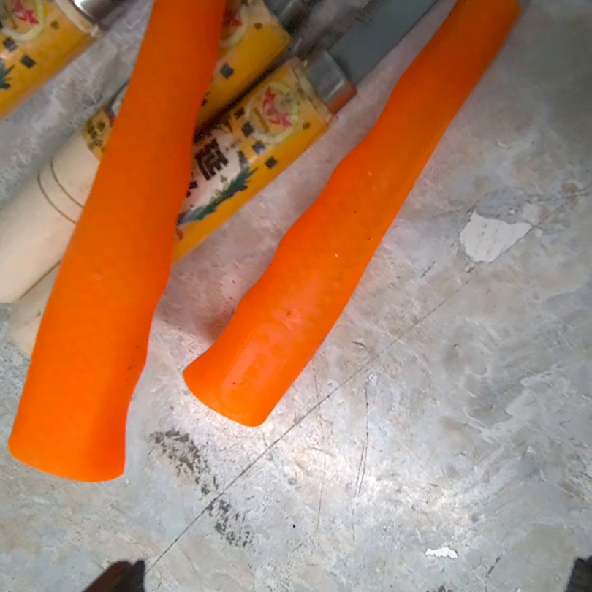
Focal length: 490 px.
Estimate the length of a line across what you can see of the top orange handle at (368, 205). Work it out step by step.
Physical span ≈ 2.1 cm
Opposite edges: (331, 178), (391, 222)
Span in the image = √((391 − 331)² + (222 − 178)²) = 74 px
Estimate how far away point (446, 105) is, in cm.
13.3
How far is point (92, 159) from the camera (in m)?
0.141
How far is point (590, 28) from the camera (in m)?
0.134
